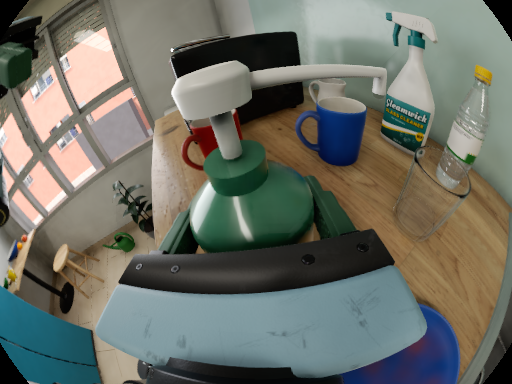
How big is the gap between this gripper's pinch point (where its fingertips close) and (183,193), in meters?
0.191

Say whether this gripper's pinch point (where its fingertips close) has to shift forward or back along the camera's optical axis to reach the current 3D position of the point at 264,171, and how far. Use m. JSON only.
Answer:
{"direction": "back", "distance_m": 0.068}

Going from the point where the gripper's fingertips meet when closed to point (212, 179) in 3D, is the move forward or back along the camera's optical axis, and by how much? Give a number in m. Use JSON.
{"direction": "back", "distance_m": 0.072}

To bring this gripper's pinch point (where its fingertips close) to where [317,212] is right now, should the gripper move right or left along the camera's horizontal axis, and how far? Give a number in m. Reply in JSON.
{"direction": "right", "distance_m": 0.038}

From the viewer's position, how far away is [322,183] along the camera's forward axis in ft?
0.831

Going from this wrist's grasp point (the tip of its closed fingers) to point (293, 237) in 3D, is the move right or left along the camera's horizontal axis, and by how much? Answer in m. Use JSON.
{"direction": "right", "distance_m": 0.020}

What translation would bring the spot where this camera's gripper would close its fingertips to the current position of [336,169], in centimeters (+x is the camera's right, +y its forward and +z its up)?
(13.1, 11.5, 3.8)

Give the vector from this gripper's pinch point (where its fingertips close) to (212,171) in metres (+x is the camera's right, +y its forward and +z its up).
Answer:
(-0.019, -0.071, 0.011)

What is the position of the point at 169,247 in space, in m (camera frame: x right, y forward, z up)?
(-0.050, 0.092, -0.032)

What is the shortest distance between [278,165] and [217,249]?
0.060 metres

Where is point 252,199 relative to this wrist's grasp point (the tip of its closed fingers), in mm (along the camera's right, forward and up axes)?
(-1, -69, -2)

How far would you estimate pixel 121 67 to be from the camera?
77.7 cm

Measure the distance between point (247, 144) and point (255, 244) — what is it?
0.051 m

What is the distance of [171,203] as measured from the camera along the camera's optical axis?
28.5 cm

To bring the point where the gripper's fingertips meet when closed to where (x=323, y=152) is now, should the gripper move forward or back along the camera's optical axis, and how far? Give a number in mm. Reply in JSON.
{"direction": "forward", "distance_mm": 119}

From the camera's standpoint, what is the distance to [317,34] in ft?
1.333

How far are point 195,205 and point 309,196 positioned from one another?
0.221 ft

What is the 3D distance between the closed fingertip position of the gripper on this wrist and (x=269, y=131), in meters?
0.279

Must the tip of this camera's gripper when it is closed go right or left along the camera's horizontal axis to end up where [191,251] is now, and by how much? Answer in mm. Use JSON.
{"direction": "left", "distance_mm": 41}

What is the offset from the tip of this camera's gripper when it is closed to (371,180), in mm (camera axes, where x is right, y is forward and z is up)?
(180, 85, 20)
